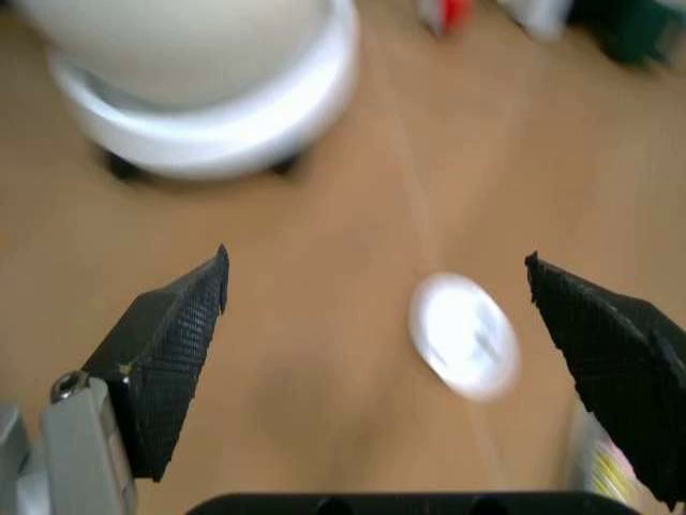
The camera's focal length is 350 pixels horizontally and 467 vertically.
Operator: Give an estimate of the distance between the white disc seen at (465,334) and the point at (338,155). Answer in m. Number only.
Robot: 0.246
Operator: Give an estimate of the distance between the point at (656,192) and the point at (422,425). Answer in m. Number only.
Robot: 0.411
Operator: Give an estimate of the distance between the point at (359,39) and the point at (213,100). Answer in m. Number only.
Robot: 0.324
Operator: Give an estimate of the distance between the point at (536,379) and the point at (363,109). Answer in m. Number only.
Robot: 0.356
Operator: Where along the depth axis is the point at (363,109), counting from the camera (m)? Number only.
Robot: 0.523
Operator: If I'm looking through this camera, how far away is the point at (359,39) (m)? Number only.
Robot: 0.610
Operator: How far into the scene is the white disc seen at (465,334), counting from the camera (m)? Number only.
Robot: 0.360
